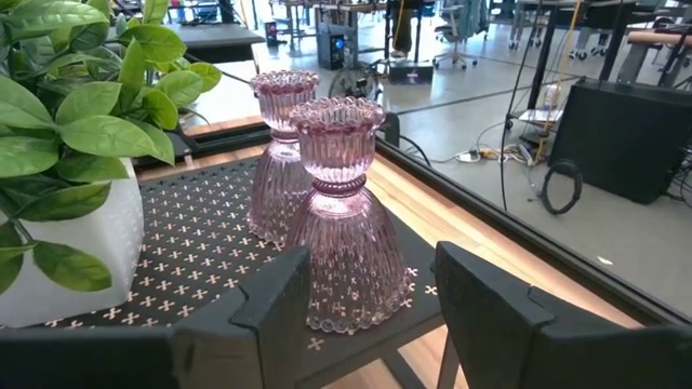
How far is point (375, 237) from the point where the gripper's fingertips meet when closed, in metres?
0.046

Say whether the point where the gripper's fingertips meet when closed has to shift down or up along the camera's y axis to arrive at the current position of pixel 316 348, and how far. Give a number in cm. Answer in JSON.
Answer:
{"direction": "down", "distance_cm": 4.7}

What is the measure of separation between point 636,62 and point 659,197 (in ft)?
2.659

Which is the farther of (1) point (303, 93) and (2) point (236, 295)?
(1) point (303, 93)

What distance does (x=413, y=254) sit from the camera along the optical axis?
202mm

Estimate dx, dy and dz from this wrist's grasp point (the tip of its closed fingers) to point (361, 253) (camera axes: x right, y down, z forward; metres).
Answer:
(-0.002, 0.006, 0.044)

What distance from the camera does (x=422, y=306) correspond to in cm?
17.0

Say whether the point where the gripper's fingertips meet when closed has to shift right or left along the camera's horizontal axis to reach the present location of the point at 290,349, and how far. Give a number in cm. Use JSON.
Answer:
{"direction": "left", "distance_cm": 2.2}

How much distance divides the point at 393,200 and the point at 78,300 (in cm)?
38.0

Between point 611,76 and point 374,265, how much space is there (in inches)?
118.84

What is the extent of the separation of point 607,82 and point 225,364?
2.689 meters

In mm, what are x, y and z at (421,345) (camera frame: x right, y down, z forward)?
(68, 127, 300)

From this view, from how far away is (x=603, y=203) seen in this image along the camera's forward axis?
201.0 cm

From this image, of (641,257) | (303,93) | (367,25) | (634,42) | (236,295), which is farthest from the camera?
(367,25)

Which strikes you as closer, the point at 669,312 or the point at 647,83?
the point at 669,312

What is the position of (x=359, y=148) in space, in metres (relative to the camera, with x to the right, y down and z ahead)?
(0.006, -0.018, 0.131)

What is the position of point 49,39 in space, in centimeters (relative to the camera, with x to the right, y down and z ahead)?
(-10.2, -5.5, 12.2)

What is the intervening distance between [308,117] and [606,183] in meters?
2.513

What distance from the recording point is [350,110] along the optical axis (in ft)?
0.451

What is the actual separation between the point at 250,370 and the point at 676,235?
95.57 inches

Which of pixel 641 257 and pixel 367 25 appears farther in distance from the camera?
pixel 367 25

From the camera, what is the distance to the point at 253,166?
29.5cm

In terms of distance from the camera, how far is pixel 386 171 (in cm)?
56.2

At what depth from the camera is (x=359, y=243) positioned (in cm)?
15.3

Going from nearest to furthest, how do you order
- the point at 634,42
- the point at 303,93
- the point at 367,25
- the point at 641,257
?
the point at 303,93, the point at 641,257, the point at 634,42, the point at 367,25

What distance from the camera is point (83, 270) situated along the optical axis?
122 millimetres

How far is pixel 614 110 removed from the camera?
1.938 metres
